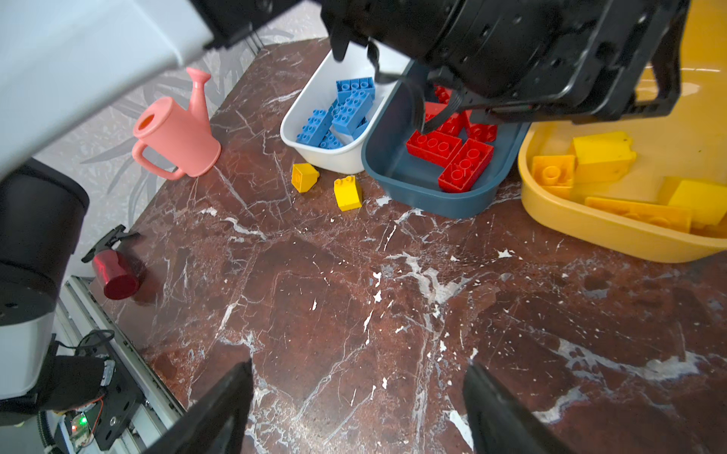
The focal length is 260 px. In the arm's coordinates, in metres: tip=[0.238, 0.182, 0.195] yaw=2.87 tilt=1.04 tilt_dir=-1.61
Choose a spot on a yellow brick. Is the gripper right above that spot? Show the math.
Yellow brick: at (642, 210)
Where the gripper would land: (427, 383)
Offset right in the image ≈ 0.202 m
Offset up in the image ≈ 0.121 m
Image right, in the arm's axes = (cos(yaw), sin(yaw)) = (cos(2.87), sin(2.87)) = (-0.963, 0.268)
Image up, in the arm's axes = (-sin(yaw), cos(yaw)) = (-0.268, -0.963)
Move = offset right · image right + offset up · image up = 0.202 · (-0.963, 0.268) + 0.121 · (-0.268, -0.963) = (-0.227, -0.062) m
Goal = tip + move = (0.238, 0.182) + (-0.227, -0.062) = (0.011, 0.120) m
Length of the move = √((-0.227)² + (-0.062)²) = 0.235 m
Lined up (within 0.02 m)? 0.235 ≥ 0.02, so no
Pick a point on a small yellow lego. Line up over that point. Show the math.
Small yellow lego: at (347, 188)
Where the gripper would land: (427, 383)
Offset right in the image ≈ -0.072 m
Offset up in the image ≈ 0.215 m
Image right, in the arm's axes = (cos(yaw), sin(yaw)) = (cos(2.87), sin(2.87)) = (-0.963, 0.268)
Image up, in the arm's axes = (-sin(yaw), cos(yaw)) = (-0.268, -0.963)
Move = offset right · image right + offset up · image up = -0.072 · (-0.963, 0.268) + 0.215 · (-0.268, -0.963) = (0.012, -0.226) m
Goal = tip + move = (0.238, 0.182) + (0.012, -0.226) = (0.250, -0.044) m
Length of the move = √(0.012² + (-0.226)²) = 0.226 m
Lined up to begin with (within 0.02 m)? 0.226 ≥ 0.02, so no
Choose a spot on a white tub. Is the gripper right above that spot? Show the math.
White tub: at (342, 159)
Where the gripper would land: (427, 383)
Offset right in the image ≈ -0.073 m
Offset up in the image ≈ 0.247 m
Image right, in the arm's axes = (cos(yaw), sin(yaw)) = (cos(2.87), sin(2.87)) = (-0.963, 0.268)
Image up, in the arm's axes = (-sin(yaw), cos(yaw)) = (-0.268, -0.963)
Move = offset right · image right + offset up · image up = -0.073 · (-0.963, 0.268) + 0.247 · (-0.268, -0.963) = (0.004, -0.257) m
Goal = tip + move = (0.238, 0.182) + (0.004, -0.257) = (0.242, -0.075) m
Length of the move = √(0.004² + (-0.257)²) = 0.257 m
Lined up (within 0.02 m)? 0.257 ≥ 0.02, so no
